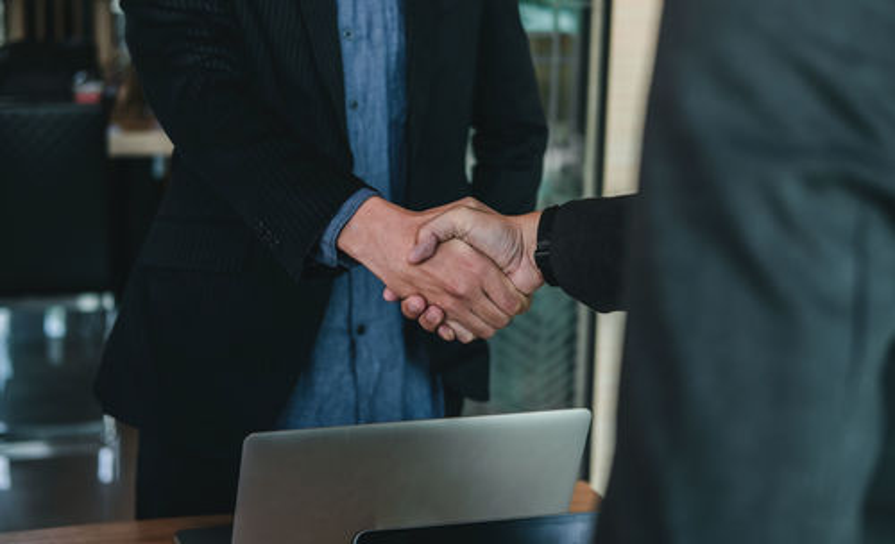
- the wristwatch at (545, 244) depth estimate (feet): 5.2
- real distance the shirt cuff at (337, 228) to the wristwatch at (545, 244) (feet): 0.7
